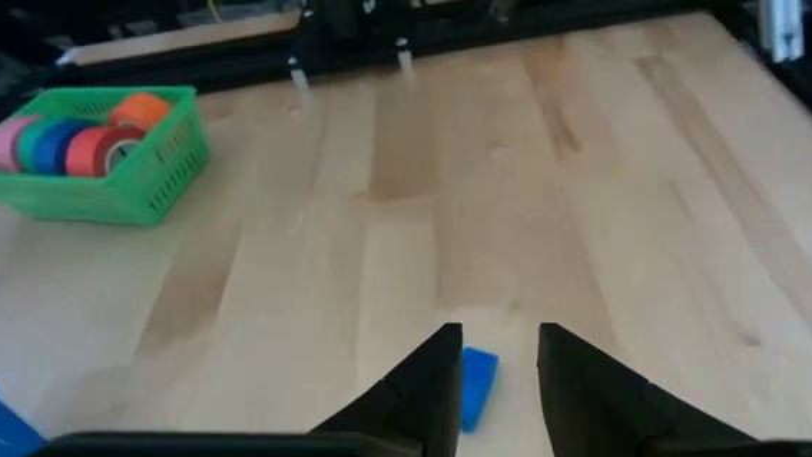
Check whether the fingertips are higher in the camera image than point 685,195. no
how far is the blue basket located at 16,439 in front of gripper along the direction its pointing ~7.9 cm
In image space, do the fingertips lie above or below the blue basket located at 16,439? above
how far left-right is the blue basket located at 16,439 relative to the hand 21.8 cm to the left
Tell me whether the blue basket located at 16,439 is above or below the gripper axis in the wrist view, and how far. 9.7 cm down
